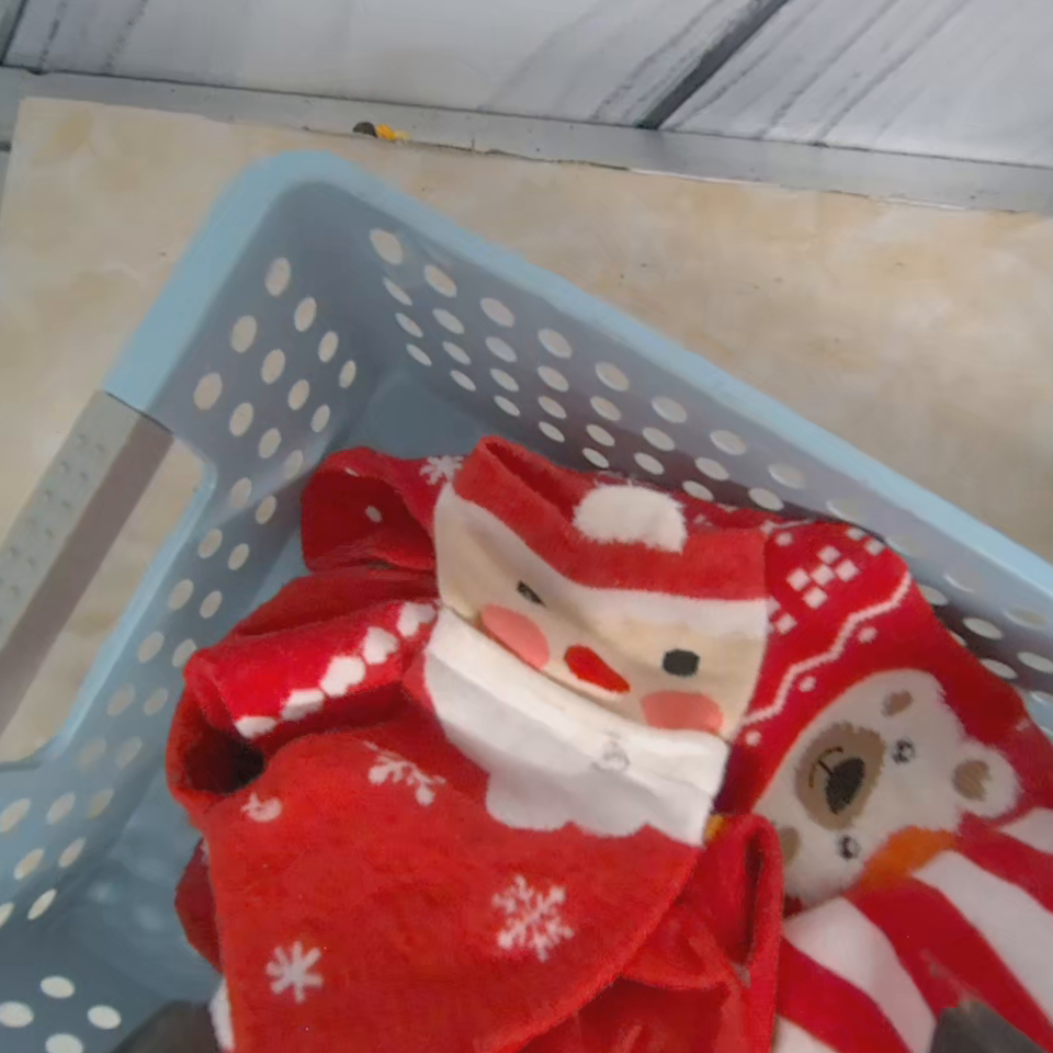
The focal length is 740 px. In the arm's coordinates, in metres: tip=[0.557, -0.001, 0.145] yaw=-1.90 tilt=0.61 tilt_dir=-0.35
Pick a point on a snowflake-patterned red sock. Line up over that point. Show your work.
Snowflake-patterned red sock: at (440, 939)
Spot straight below the gripper: (548, 933)
Gap right in the image ≈ -0.020 m
Gap up in the image ≈ -0.001 m
Image right, in the arm's axes = (cos(yaw), sin(yaw)) = (cos(-1.90), sin(-1.90)) = (-0.323, -0.946)
Image up, in the arm's axes = (-sin(yaw), cos(yaw)) = (0.946, -0.323)
Move = gap right · image right + gap up · image up = -0.020 · (-0.323, -0.946) + (-0.001) · (0.946, -0.323) = (0.006, 0.019) m
Target = tip + move = (0.557, -0.001) + (0.006, 0.019) = (0.563, 0.018) m
Length of the move = √(0.006² + 0.019²) = 0.01992 m
Lined up already (within 0.02 m)? 0.01992 < 0.02, so yes
